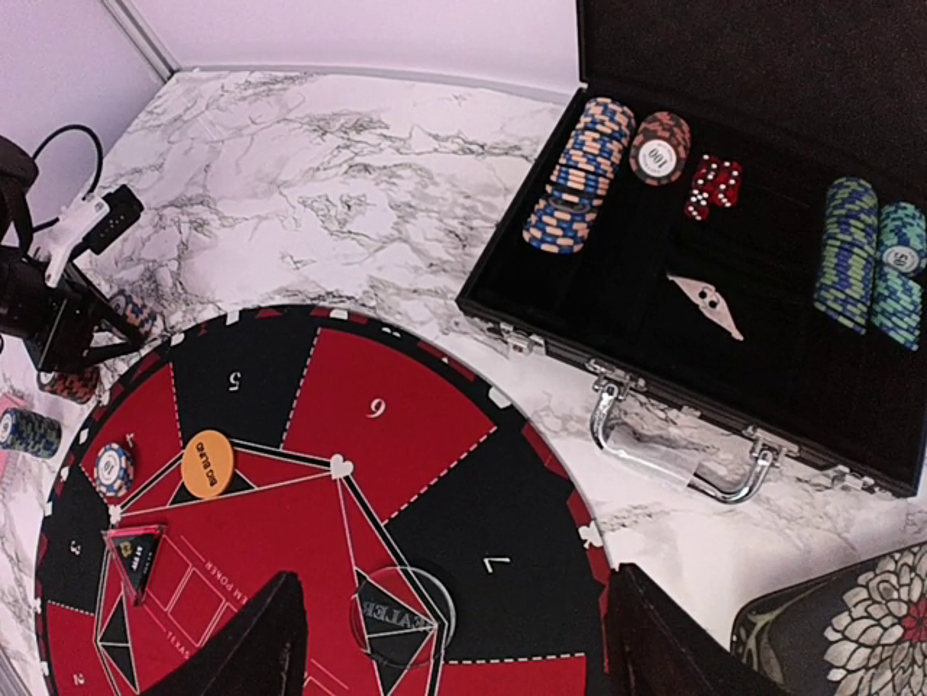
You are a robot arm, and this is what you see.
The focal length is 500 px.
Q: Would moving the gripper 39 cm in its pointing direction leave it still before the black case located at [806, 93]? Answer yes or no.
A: No.
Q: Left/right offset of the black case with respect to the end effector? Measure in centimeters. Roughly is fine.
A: Something like 23 cm to the right.
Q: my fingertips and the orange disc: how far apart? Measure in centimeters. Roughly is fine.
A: Around 28 cm, I'd say.
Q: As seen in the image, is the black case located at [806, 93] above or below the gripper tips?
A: The black case located at [806, 93] appears above the gripper tips in the image.
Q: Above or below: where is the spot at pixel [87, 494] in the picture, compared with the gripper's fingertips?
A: The spot at pixel [87, 494] appears above the gripper's fingertips in the picture.
